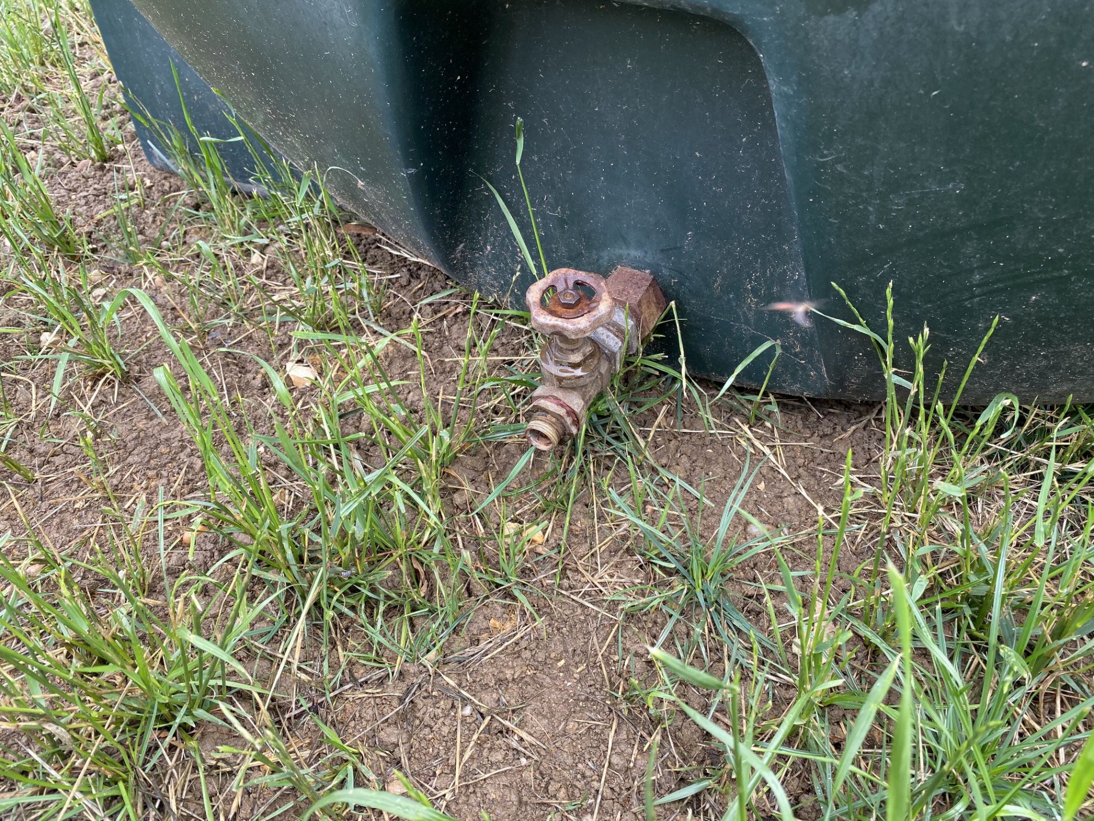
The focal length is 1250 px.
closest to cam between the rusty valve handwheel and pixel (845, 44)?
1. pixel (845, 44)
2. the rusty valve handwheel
1
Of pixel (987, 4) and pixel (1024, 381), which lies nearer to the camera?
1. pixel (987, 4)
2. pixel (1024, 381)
1
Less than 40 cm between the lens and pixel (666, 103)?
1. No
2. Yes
1
